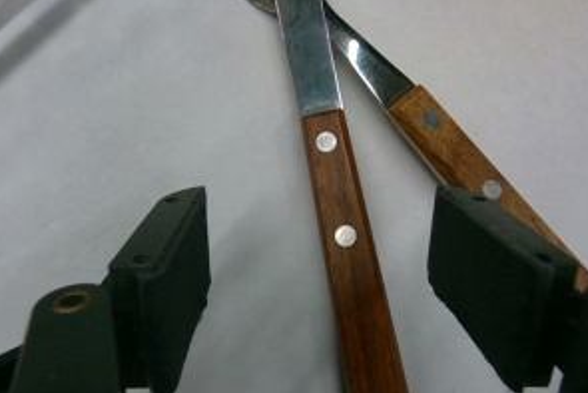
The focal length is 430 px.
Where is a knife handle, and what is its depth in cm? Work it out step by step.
Position in the image: (377, 390)
Endpoints: (327, 276), (380, 265)
Size in the image = √((380 − 327)² + (276 − 265)²) = 54 px
Actual size ≈ 1.5 cm
Distance from the camera = focal length × actual size / size in the image = 430 × 1.5 / 54 = 11.9 cm
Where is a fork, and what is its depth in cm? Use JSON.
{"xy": [459, 164], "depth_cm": 12.5}
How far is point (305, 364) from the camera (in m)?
0.121
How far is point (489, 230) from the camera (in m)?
0.077
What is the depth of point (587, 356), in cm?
6.0
